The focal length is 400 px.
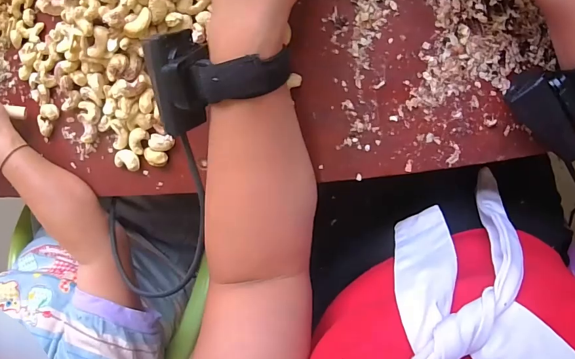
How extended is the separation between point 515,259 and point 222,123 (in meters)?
0.205

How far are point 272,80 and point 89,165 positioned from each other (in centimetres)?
23.4

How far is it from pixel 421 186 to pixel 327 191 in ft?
0.316

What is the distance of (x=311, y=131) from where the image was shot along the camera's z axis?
306 mm

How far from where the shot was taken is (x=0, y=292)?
395mm

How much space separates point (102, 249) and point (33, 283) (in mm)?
150

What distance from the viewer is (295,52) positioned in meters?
0.293

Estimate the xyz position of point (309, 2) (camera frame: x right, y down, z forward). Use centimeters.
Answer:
(1.9, -13.1, 28.0)

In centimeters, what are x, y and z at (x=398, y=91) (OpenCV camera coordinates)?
(8.2, -6.2, 28.3)

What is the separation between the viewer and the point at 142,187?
350 millimetres

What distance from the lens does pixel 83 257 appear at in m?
0.346

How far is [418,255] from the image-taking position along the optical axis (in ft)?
0.972

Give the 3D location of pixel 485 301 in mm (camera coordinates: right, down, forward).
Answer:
(109, 70, 197)

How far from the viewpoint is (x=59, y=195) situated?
0.334 meters

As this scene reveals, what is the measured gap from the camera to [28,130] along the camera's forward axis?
0.360m

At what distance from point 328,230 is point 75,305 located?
26.7cm

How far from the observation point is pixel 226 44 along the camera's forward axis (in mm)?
227
